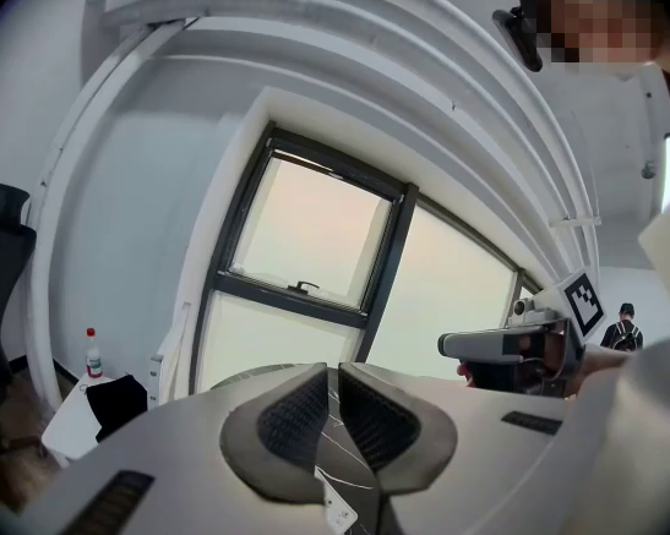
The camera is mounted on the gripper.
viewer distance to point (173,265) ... 55cm.
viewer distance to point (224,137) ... 58cm.
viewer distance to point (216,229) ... 77cm.
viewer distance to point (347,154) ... 100cm.
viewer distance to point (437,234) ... 124cm.
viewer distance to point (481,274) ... 140cm.
